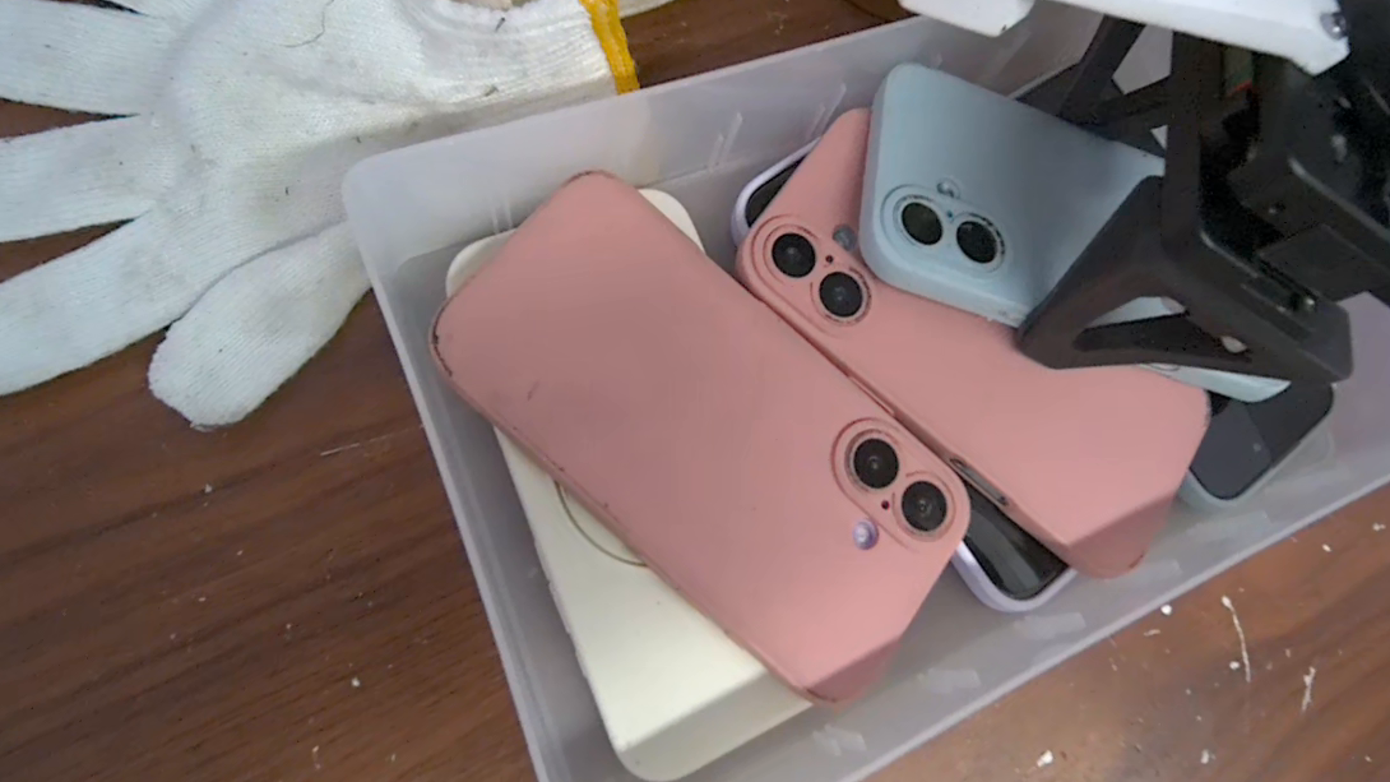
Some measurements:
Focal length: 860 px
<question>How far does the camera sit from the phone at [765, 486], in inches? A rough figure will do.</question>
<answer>9 in.</answer>
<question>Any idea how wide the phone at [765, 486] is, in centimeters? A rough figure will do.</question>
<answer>7 cm.</answer>
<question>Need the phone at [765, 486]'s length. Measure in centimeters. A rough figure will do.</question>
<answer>15 cm.</answer>
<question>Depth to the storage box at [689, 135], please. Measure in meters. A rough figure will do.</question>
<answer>0.27 m.</answer>
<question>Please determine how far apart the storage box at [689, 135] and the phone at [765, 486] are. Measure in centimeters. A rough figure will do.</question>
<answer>10 cm.</answer>
